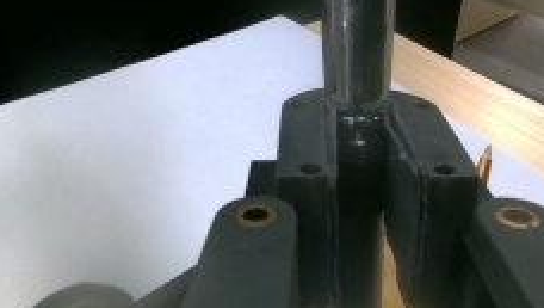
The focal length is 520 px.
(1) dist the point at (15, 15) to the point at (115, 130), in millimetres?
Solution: The distance from the point at (15, 15) to the point at (115, 130) is 354 millimetres.
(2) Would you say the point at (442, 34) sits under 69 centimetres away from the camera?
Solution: no
